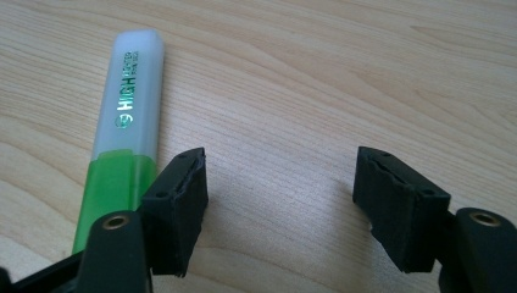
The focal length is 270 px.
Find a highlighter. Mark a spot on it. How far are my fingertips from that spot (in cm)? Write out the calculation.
Where the fingertips would meet: at (279, 161), depth ≈ 11.2 cm
Highlighter: at (124, 141), depth ≈ 10.5 cm
Ahead = object depth − fingertip depth = 10.5 − 11.2 = -0.7 cm
Right of the fingertips ≈ -6.2 cm
Down from the fingertips ≈ -0.9 cm
Distance = √(ahead² + right² + down²) = √((-0.7)² + (-6.2)² + (-0.9)²) = 6.3 cm
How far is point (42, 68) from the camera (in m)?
0.146
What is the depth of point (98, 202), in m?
0.091
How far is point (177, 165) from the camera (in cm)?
7.8
